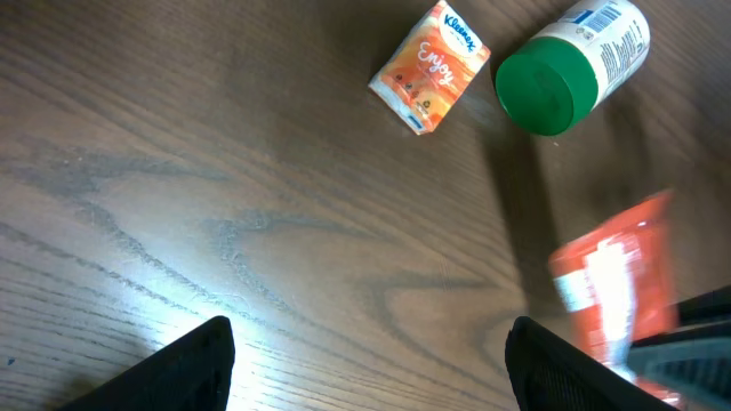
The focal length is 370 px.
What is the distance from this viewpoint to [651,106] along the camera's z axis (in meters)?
0.34

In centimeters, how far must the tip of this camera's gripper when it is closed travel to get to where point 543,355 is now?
4.2

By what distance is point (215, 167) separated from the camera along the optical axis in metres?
0.23

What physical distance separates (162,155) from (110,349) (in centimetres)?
12.1

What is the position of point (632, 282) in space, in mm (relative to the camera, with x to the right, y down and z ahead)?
(134, 39, 186)

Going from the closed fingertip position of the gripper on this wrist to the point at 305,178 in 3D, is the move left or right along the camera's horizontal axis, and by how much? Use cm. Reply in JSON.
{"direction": "left", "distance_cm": 4.1}

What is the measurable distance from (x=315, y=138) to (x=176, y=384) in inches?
7.78

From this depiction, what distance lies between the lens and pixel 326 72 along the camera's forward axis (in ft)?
0.82

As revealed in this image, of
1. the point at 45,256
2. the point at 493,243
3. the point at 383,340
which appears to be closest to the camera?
the point at 45,256

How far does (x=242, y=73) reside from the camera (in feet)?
0.77

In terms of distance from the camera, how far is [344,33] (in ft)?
0.83

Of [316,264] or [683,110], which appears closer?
[316,264]

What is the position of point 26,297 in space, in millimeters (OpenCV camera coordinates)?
(-193, 51, 208)

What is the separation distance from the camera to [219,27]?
0.23 metres

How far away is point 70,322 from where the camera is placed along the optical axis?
215 mm

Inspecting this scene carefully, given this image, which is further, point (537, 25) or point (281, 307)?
point (537, 25)

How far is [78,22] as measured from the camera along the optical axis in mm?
207

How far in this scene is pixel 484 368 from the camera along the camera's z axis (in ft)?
0.98

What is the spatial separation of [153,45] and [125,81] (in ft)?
0.09

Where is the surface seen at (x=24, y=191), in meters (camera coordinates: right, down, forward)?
(-0.191, -0.009, 0.204)

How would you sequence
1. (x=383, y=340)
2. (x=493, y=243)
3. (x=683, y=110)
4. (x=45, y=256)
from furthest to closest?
1. (x=683, y=110)
2. (x=493, y=243)
3. (x=383, y=340)
4. (x=45, y=256)

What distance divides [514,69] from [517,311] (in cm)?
19.1

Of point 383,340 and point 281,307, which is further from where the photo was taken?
point 383,340

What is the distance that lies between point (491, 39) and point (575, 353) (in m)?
0.27

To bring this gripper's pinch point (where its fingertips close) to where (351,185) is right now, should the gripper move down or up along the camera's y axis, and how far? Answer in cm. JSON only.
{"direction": "up", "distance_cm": 4.8}

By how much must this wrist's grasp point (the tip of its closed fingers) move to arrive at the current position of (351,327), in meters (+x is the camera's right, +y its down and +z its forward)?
(-0.011, 0.053, 0.170)

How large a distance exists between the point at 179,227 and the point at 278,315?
0.09 metres
